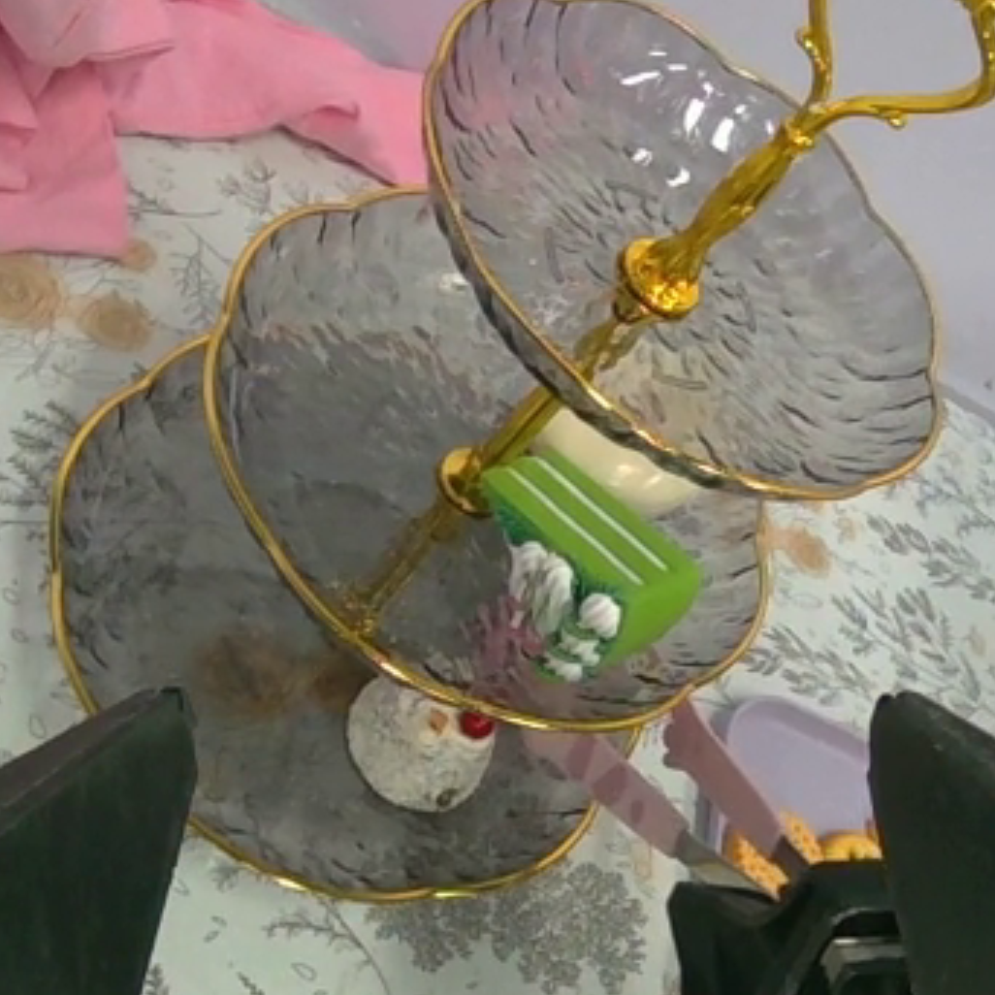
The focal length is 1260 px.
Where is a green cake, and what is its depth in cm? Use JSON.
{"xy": [603, 565], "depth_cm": 36.5}
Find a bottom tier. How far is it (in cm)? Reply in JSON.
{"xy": [173, 609], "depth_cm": 46.2}
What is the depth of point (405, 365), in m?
0.418
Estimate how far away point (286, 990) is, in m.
0.418
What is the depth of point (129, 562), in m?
0.462
